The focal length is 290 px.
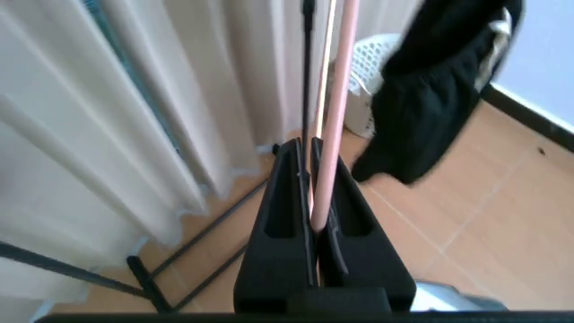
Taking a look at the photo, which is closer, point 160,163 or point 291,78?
point 160,163

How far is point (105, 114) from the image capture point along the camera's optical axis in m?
0.708

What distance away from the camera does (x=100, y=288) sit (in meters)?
1.155

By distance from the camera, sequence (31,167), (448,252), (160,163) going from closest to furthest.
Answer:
1. (31,167)
2. (160,163)
3. (448,252)

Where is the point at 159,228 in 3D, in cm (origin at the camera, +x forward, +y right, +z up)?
(110.6, -47.1, -24.7)

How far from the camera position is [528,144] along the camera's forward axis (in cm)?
138.6

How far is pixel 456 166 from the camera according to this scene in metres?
1.347

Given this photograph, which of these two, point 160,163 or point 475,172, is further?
point 475,172

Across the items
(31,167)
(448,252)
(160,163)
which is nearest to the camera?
(31,167)

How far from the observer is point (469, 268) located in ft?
3.647

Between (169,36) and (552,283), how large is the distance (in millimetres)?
1498

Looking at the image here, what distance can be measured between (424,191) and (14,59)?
1.372 metres

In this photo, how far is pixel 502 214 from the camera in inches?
47.79

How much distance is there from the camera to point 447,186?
4.255ft

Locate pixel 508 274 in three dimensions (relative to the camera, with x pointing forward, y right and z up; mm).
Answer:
(1092, 843, -421)

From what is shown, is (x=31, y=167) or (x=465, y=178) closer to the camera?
(x=31, y=167)

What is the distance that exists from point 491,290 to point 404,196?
1.491ft

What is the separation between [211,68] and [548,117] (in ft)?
5.027

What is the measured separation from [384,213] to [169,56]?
1.000 meters

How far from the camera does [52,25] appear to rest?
0.505 m

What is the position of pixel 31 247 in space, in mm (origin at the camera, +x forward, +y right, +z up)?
(843, -728, -244)

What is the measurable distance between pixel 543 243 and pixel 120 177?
5.084ft

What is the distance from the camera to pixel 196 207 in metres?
1.234
